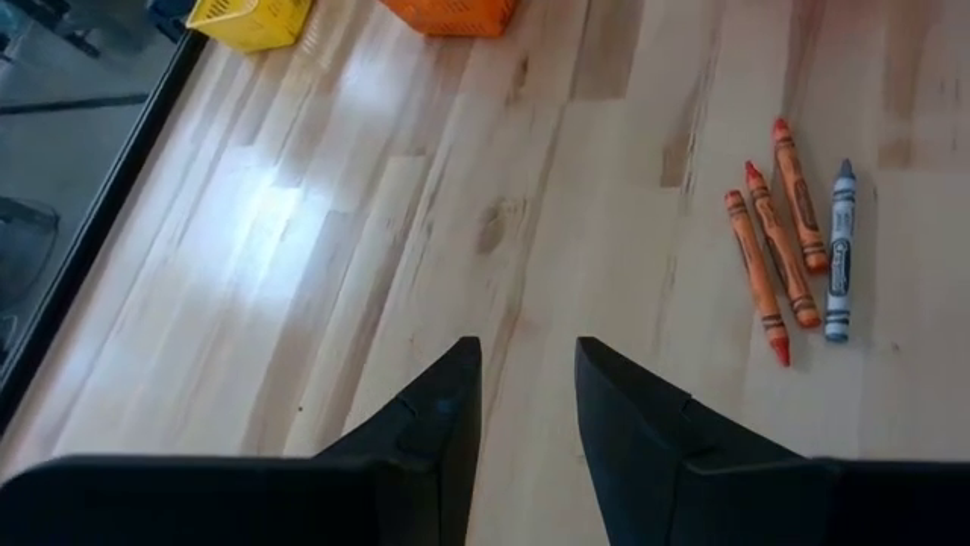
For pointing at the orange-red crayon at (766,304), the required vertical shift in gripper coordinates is down.
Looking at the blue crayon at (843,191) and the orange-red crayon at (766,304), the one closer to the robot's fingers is the orange-red crayon.
